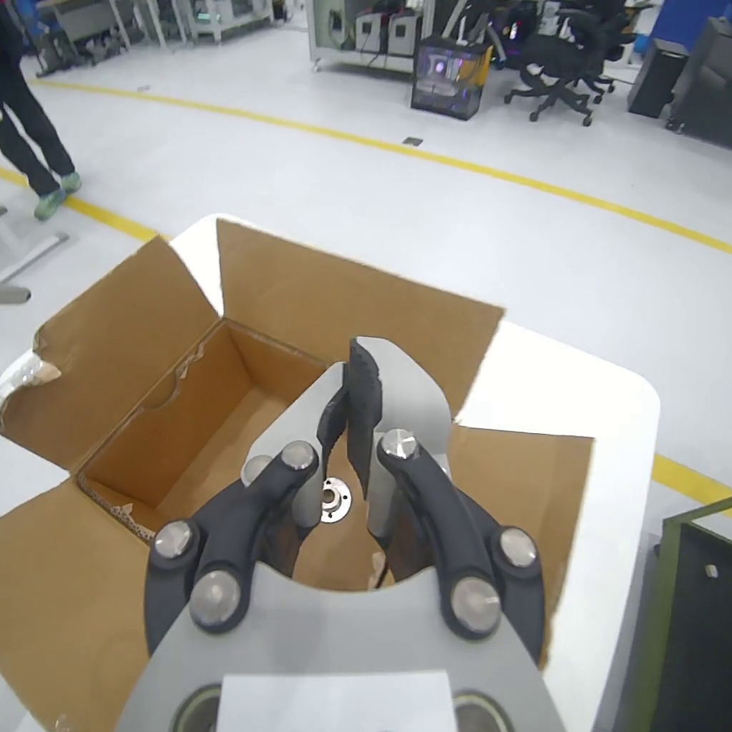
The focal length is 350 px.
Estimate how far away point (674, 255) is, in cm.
159.8
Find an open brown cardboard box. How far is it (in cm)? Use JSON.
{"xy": [307, 285], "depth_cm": 35.0}
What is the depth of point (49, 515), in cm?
28.7
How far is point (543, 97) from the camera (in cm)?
262.8
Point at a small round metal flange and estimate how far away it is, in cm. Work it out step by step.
Location: (334, 501)
Opposite edges: (335, 522), (338, 479)
Apparent size = √((338 − 335)² + (522 − 479)²) = 43 px
True size ≈ 5.5 cm
Depth = focal length × true size / apparent size = 350 × 5.5 / 43 = 44.8 cm
